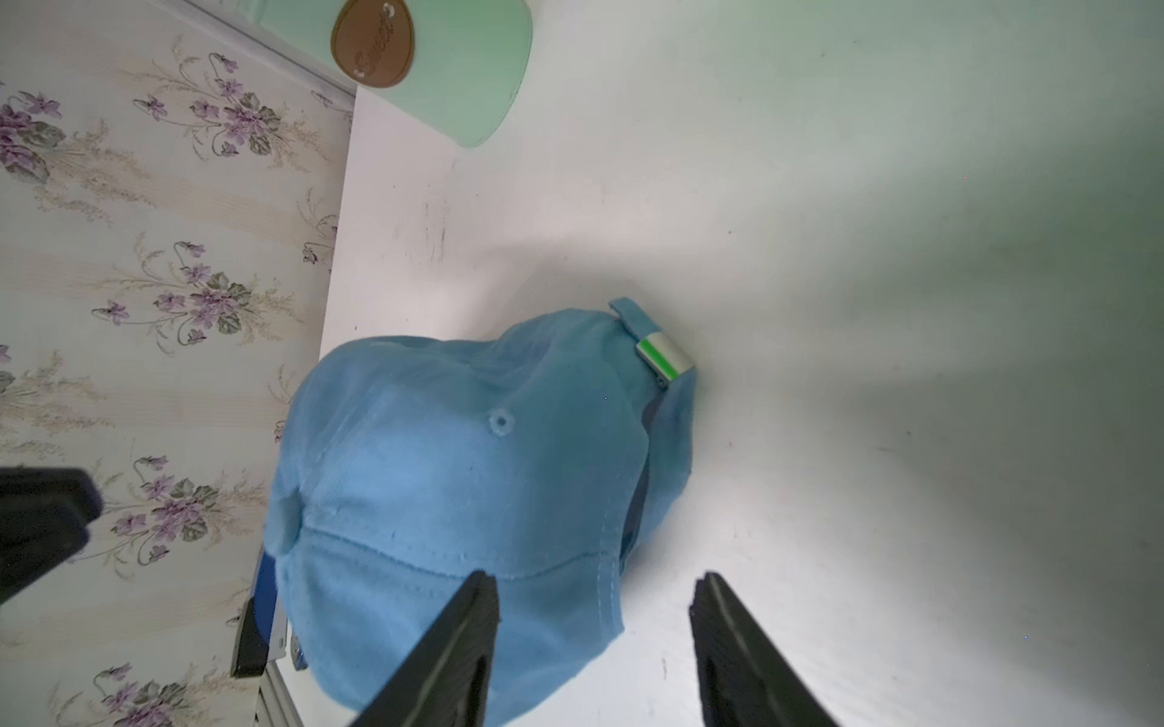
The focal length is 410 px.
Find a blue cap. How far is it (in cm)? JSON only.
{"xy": [503, 455], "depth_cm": 11.8}
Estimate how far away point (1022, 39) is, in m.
0.114
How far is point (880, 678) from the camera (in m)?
0.118
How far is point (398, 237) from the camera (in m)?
0.400
